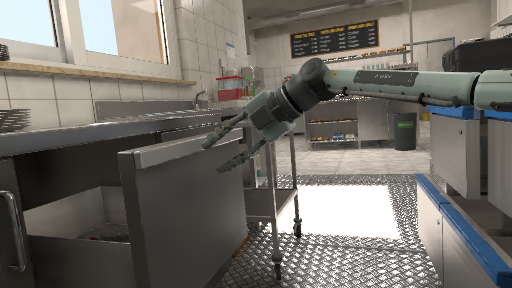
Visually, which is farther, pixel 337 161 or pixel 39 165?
pixel 337 161

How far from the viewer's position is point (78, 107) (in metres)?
1.521

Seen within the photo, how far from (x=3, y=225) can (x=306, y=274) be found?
4.358 ft

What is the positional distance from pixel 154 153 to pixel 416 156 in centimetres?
443.7

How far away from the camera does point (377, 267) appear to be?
1.549 m

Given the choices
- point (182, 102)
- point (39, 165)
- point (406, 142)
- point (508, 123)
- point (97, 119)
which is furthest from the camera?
point (406, 142)

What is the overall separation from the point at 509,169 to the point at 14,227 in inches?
47.52

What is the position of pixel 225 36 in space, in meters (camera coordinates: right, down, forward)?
(-0.321, -1.131, 3.195)

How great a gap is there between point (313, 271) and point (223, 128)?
124.6 cm

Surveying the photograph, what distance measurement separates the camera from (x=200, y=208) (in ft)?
2.200

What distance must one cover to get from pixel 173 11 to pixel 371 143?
456.7 cm

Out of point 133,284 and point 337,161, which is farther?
point 337,161

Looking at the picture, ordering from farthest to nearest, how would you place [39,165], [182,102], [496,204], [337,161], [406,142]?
[406,142], [337,161], [182,102], [39,165], [496,204]

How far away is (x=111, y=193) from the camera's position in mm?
1048

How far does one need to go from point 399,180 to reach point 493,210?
1736 millimetres

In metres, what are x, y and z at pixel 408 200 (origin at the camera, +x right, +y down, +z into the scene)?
(1.252, 0.464, 2.494)

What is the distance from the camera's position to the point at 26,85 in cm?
129.2

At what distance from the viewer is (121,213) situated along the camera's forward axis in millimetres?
1045

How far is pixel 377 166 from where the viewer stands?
383.1cm

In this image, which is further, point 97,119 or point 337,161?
point 337,161

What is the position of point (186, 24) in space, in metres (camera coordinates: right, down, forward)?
(-0.571, -0.981, 2.493)

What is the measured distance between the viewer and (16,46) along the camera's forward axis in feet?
4.552

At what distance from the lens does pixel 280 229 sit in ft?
7.019
